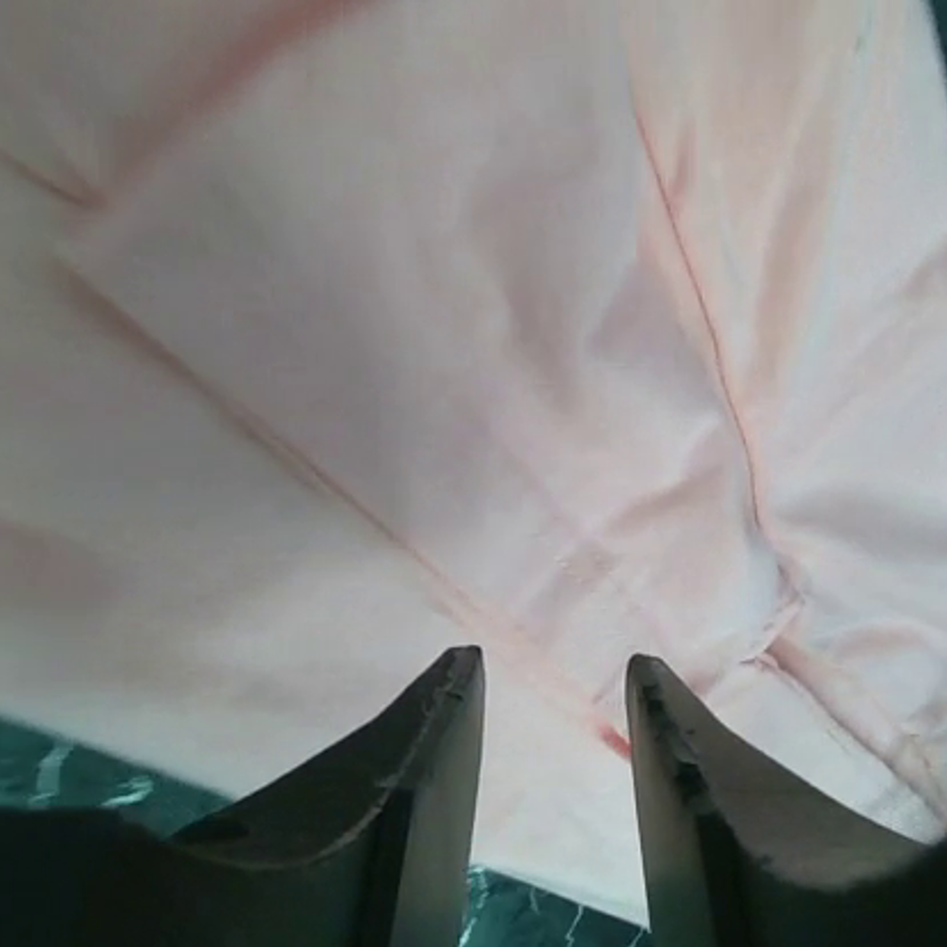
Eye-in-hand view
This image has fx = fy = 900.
- the pink cloth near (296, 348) side relative to gripper (left/right): left
- fingertip plane to the pink cloth (cm): 4
